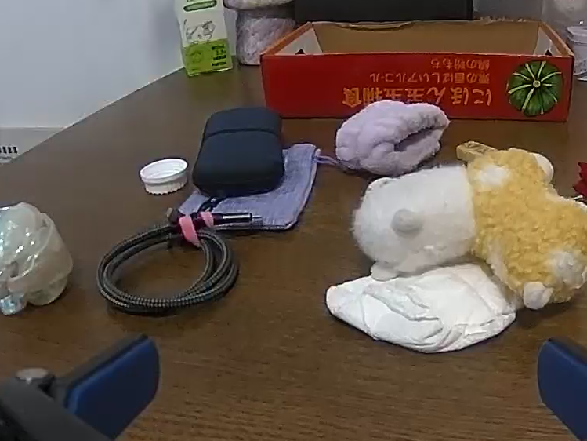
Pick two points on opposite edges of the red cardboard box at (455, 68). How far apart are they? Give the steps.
Actual size ≈ 32.2 cm
Opposite edges: (261, 66), (572, 70)
Size in the image = √((572 − 261)² + (70 − 66)²) = 311 px
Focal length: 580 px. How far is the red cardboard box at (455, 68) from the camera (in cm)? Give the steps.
Distance from the camera = focal length × actual size ÷ size in the image = 580 × 32.2 ÷ 311 = 60.1 cm
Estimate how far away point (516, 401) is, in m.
0.246
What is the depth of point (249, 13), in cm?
85.3
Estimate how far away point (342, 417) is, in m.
0.246
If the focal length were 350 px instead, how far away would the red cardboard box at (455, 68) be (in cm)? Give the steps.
Distance from the camera = focal length × actual size ÷ size in the image = 350 × 32.2 ÷ 311 = 36.2 cm
